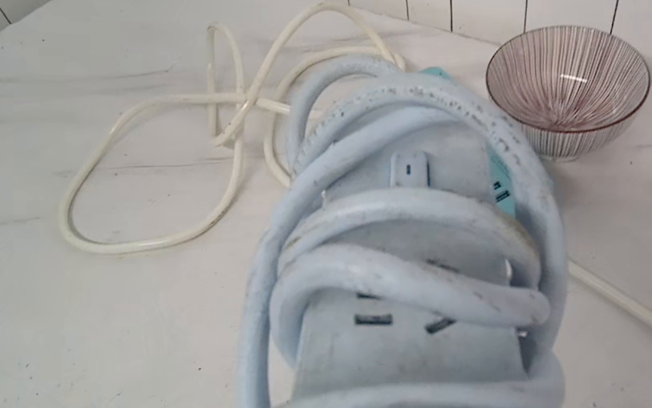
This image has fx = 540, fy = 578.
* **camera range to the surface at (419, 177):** 11.6 cm.
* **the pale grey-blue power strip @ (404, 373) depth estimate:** 8.9 cm.
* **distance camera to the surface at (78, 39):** 65.6 cm.
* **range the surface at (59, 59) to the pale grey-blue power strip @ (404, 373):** 64.5 cm.
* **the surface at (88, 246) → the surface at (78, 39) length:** 30.9 cm.
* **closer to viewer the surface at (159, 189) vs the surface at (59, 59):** The surface at (159, 189).
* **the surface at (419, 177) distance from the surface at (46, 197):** 45.5 cm.
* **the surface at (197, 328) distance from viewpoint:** 37.7 cm.
